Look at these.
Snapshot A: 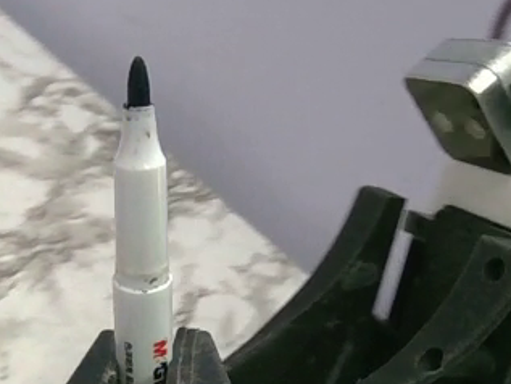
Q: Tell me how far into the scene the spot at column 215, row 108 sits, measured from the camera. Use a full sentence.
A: The range from the camera to the spot at column 215, row 108 is 81 centimetres.
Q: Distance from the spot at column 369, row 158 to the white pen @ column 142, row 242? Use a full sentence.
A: The actual distance between the white pen @ column 142, row 242 and the spot at column 369, row 158 is close to 68 centimetres.
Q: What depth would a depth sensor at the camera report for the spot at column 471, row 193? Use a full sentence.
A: The camera sees the spot at column 471, row 193 at a depth of 26 centimetres.
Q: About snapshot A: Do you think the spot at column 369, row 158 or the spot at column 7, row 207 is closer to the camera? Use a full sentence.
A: Of the spot at column 369, row 158 and the spot at column 7, row 207, the one in front from the camera's view is the spot at column 7, row 207.
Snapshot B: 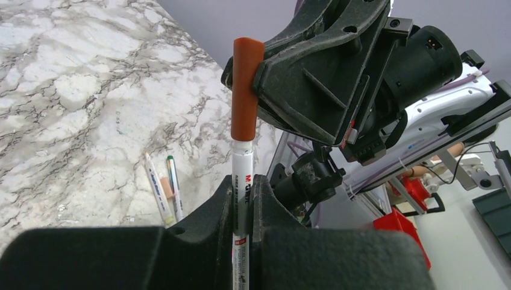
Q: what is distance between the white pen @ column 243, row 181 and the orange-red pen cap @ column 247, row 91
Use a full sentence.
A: As the crow flies, the white pen @ column 243, row 181 to the orange-red pen cap @ column 247, row 91 is 4 centimetres.
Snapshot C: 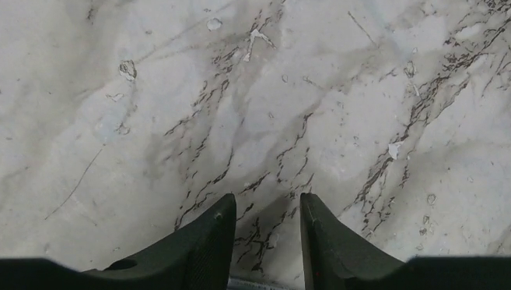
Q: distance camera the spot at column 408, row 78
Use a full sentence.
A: The estimated depth of the spot at column 408, row 78 from the camera is 17 centimetres.
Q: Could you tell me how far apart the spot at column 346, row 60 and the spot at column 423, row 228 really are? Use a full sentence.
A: The distance separating the spot at column 346, row 60 and the spot at column 423, row 228 is roughly 10 centimetres.
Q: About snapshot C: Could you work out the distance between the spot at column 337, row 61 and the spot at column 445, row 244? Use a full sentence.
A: As the crow flies, the spot at column 337, row 61 to the spot at column 445, row 244 is 12 centimetres.
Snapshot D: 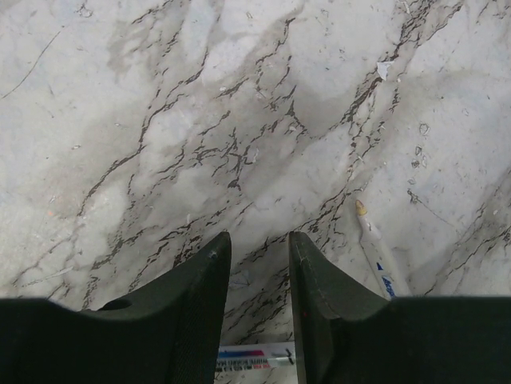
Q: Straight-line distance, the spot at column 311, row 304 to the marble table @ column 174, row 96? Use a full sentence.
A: The distance of the spot at column 311, row 304 from the marble table @ column 174, row 96 is about 11 centimetres.
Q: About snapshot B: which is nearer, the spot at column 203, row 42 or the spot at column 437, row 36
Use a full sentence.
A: Weighing the spot at column 203, row 42 against the spot at column 437, row 36 for camera distance, the nearer is the spot at column 437, row 36.
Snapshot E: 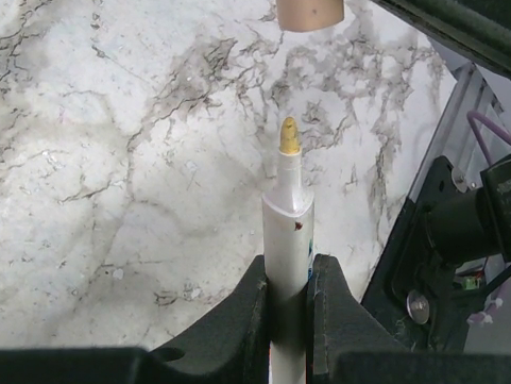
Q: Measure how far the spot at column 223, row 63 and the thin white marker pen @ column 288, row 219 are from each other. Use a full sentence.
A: In the real scene, the spot at column 223, row 63 and the thin white marker pen @ column 288, row 219 are separated by 26 centimetres, point to point.
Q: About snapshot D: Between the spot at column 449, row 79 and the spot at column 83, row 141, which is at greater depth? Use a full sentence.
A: Of the pair the spot at column 449, row 79 and the spot at column 83, row 141, the one farther out is the spot at column 449, row 79.
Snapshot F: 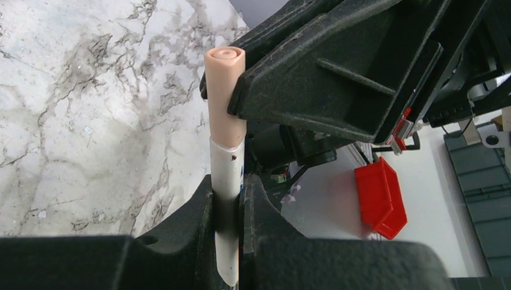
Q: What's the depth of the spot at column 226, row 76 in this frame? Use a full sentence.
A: Judging by eye, the spot at column 226, row 76 is 9 centimetres from the camera.
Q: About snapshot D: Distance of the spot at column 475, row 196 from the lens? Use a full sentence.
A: The depth of the spot at column 475, row 196 is 19 centimetres.
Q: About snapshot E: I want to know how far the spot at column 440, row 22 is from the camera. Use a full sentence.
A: From the lens, the spot at column 440, row 22 is about 8 centimetres away.
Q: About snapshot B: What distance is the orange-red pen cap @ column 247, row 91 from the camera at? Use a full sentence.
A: The camera sees the orange-red pen cap @ column 247, row 91 at a depth of 11 centimetres.
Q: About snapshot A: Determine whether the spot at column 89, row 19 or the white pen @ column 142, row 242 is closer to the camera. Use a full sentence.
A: In the depth comparison of the spot at column 89, row 19 and the white pen @ column 142, row 242, the closer one is the white pen @ column 142, row 242.
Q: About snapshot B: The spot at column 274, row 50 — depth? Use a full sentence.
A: Measured from the camera, the spot at column 274, row 50 is 13 centimetres away.
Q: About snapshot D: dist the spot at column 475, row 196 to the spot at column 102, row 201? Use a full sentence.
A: Measured in 3D, the distance from the spot at column 475, row 196 to the spot at column 102, row 201 is 19 centimetres.
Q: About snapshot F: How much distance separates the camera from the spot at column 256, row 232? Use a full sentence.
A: The spot at column 256, row 232 lies at roughly 8 centimetres from the camera.
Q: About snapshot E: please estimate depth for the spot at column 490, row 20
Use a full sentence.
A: The image puts the spot at column 490, row 20 at a depth of 8 centimetres.
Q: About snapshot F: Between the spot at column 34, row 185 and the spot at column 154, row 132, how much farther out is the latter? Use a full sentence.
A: The spot at column 154, row 132 is farther from the camera than the spot at column 34, row 185 by 11 centimetres.
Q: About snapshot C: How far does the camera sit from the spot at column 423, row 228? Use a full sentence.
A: The distance between the lens and the spot at column 423, row 228 is 18 centimetres.
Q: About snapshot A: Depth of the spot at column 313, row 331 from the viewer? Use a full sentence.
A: The spot at column 313, row 331 has a depth from the camera of 27 centimetres.
